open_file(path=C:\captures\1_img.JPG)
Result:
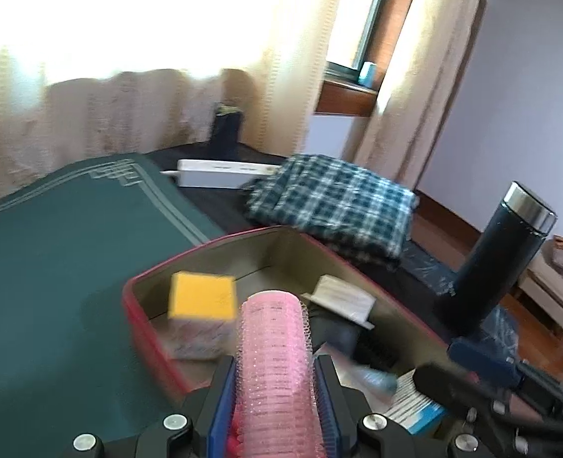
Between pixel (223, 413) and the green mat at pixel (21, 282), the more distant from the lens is the green mat at pixel (21, 282).
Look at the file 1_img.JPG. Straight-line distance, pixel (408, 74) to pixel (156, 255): 109.7 cm.
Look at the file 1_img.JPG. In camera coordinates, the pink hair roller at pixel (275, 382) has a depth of 9.3 cm.
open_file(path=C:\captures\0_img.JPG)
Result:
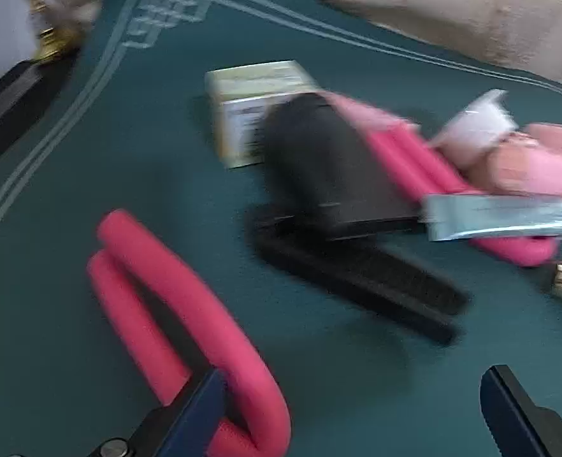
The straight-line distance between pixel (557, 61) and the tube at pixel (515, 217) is 34.9 cm.
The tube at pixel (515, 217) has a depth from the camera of 16.8 cm.
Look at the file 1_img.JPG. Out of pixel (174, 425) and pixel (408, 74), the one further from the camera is pixel (408, 74).
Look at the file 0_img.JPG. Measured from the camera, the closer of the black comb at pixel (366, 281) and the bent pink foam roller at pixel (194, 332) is the bent pink foam roller.
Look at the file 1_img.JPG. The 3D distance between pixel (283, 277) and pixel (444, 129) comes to 254.3 cm.
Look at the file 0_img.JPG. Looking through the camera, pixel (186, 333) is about 15.4 cm away.
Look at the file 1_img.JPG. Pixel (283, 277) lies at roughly 32.4 cm from the camera.
